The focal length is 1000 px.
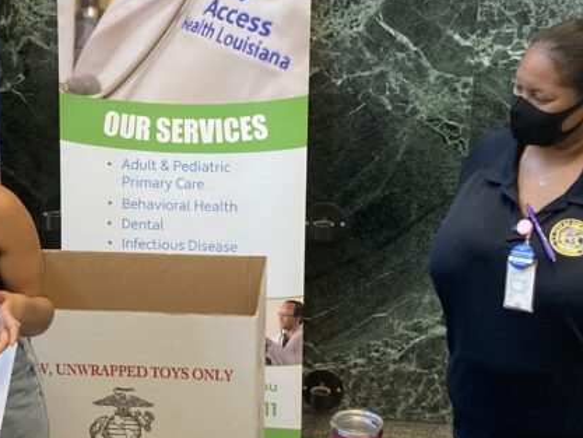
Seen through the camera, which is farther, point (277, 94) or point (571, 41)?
point (277, 94)

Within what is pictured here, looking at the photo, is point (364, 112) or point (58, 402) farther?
point (364, 112)

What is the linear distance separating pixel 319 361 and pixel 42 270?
1.67m

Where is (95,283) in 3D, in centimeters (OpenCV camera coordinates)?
(-51, 17, 258)

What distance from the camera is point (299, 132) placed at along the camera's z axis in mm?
3222

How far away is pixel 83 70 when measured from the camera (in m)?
3.27

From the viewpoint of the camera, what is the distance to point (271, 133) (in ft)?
10.6

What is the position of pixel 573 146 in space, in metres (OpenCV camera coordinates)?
(0.56, -0.15, 2.05)

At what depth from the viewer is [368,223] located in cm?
344

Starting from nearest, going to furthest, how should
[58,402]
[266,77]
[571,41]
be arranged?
[571,41] → [58,402] → [266,77]

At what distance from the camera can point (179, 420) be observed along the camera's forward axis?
2.26 m

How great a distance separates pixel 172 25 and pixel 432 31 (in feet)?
2.77

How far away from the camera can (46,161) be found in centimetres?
349

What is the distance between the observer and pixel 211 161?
3249 mm

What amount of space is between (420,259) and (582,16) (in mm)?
947

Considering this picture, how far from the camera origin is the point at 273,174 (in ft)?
10.6

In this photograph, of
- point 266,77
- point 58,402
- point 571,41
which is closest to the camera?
point 571,41

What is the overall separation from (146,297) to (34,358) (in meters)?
0.44

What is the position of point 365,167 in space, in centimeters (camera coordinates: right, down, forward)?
(25, -18, 340)

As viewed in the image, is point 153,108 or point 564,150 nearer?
point 564,150

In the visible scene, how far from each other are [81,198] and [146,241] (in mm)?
266

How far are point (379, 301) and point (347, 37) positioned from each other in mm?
914

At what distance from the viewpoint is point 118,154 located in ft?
10.8
